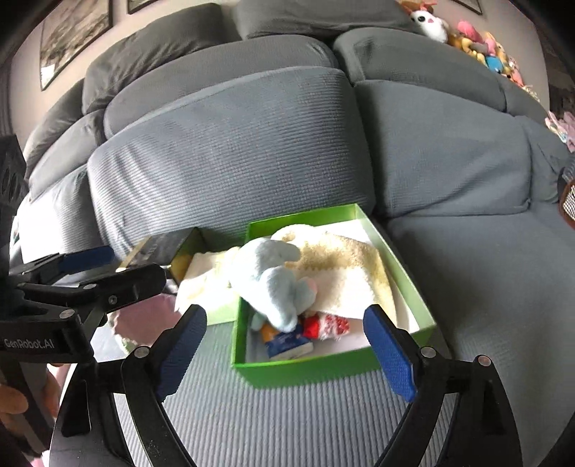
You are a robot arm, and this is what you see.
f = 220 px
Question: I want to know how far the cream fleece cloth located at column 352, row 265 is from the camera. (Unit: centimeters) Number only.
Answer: 25.6

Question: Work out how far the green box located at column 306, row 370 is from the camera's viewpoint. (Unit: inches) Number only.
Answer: 7.4

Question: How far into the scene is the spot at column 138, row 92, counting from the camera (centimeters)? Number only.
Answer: 41.2

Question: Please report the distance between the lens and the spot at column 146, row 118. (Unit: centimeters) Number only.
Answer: 37.1

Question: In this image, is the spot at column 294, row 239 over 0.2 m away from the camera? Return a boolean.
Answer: True

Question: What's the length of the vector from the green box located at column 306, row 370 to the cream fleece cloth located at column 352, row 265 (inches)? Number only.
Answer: 5.2

